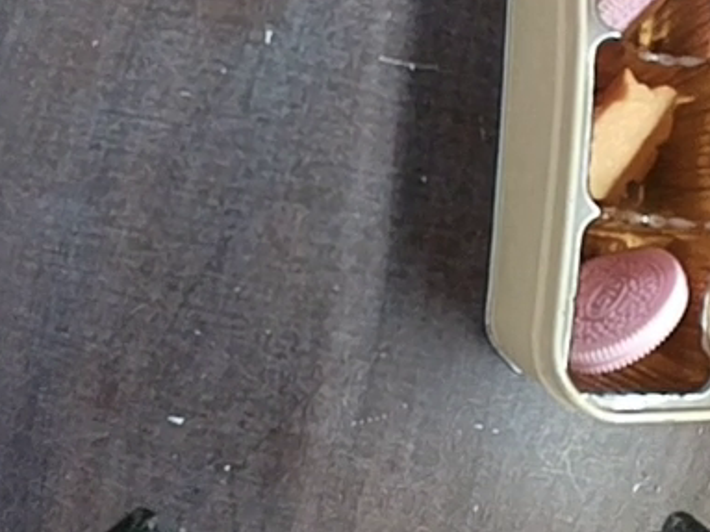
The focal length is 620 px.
- The spot at x=536, y=136 — depth?
- 15.2 centimeters
- From the camera, how far is the spot at x=571, y=12?
- 13.1 centimeters
- Give the depth of the spot at x=223, y=525 relative to the camera.
- 18.8 centimeters
- What's the depth to the spot at x=458, y=297?
- 18.7 centimeters
- So how far away from us is the spot at x=301, y=323 in this picture?
- 18.5 centimeters
- Camera-to-spot at x=223, y=43 range?
- 18.0 centimeters
